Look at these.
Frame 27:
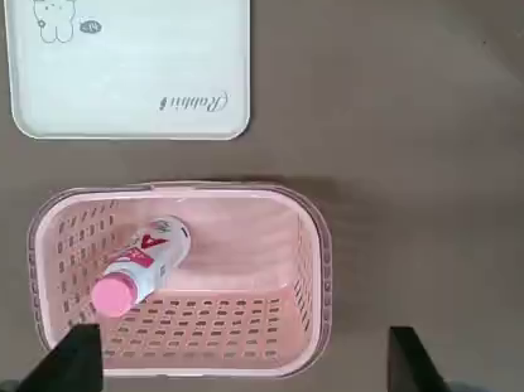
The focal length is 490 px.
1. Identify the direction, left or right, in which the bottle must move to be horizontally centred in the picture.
right
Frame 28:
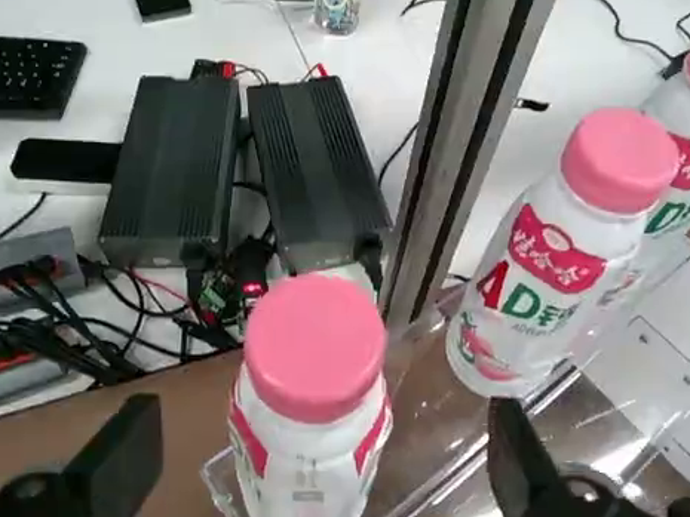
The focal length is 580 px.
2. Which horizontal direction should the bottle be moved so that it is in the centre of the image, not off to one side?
left
